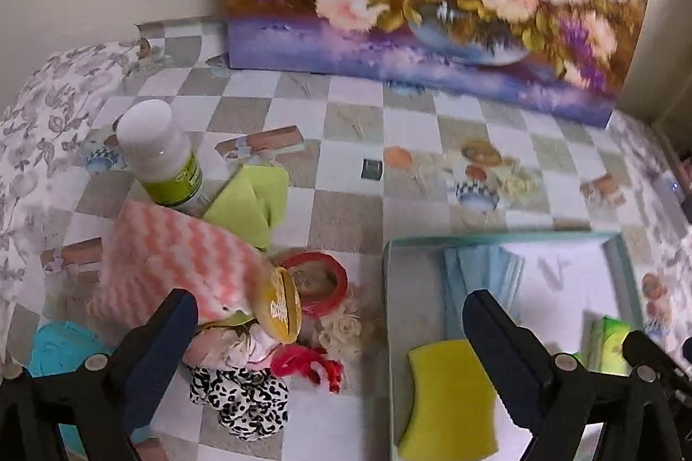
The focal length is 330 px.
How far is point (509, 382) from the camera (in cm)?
7.2
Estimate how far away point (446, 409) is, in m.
0.19
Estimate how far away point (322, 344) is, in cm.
24.6
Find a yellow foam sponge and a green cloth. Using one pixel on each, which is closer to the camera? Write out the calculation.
Yellow foam sponge: at (451, 427), depth ≈ 17.9 cm
Green cloth: at (249, 207), depth ≈ 29.5 cm
Comparison: 17.9 < 29.5
Answer: yellow foam sponge
